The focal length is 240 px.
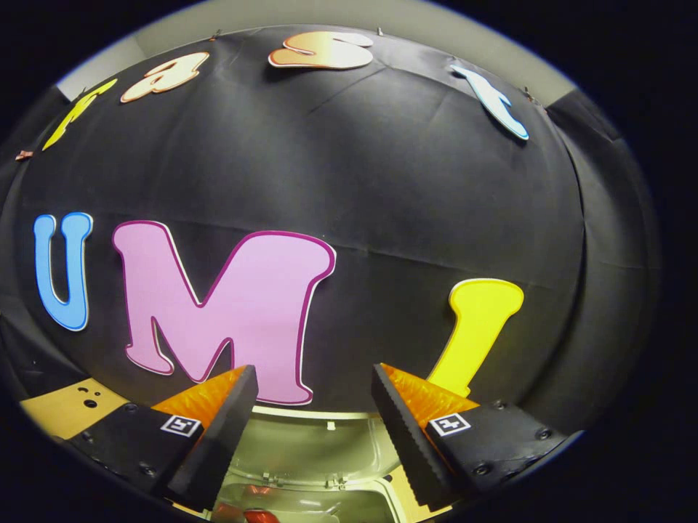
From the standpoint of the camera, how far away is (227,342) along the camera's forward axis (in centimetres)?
26.0

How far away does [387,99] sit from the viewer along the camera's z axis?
272 millimetres

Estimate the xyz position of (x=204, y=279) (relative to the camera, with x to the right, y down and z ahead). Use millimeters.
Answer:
(-178, 24, 250)

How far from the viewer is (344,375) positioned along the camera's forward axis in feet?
0.947

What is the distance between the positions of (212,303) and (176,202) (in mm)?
164

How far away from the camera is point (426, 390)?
4.05 inches

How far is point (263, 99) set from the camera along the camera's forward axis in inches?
9.78

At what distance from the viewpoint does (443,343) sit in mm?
303

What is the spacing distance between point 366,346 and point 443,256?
165 mm

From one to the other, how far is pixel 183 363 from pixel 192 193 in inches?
11.25

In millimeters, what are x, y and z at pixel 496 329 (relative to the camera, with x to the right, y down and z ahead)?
(249, 120, 312)

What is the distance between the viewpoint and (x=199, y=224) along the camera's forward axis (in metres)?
0.246

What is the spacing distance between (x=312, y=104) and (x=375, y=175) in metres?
0.154

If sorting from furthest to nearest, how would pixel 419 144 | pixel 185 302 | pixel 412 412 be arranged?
1. pixel 419 144
2. pixel 185 302
3. pixel 412 412

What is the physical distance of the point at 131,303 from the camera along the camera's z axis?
0.768ft

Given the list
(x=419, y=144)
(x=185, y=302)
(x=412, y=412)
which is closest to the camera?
(x=412, y=412)

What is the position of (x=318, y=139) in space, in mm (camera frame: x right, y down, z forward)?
(-32, -180, 263)

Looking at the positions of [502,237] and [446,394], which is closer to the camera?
[446,394]

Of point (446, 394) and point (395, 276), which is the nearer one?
point (446, 394)

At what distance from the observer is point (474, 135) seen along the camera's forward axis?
294mm

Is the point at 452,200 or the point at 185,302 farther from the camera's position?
the point at 452,200

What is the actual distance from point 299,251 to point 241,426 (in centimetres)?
21.1

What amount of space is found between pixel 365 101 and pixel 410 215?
0.681 feet
